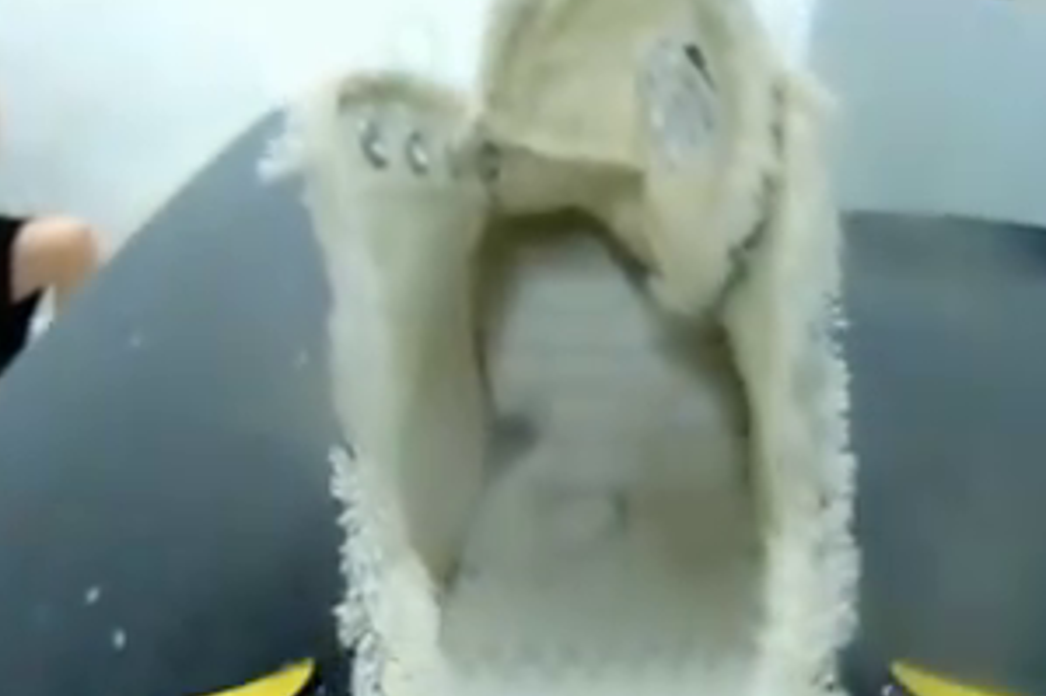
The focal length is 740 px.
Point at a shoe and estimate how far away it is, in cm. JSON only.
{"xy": [592, 470], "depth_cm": 16.8}
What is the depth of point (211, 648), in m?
0.133
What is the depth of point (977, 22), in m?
0.330
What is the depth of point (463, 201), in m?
0.163
